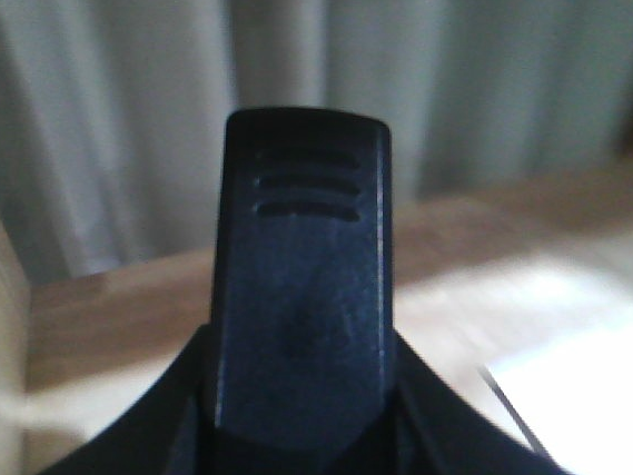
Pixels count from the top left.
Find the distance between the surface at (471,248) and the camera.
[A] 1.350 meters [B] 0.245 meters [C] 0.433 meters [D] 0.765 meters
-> C
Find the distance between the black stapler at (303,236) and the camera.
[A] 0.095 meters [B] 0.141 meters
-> A
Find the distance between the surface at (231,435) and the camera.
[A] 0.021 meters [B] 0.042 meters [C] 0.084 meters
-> C
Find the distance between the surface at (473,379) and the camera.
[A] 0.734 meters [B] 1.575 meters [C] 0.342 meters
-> C
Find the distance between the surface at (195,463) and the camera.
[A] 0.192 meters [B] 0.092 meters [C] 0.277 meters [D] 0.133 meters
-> B
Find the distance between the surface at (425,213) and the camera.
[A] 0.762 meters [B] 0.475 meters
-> B
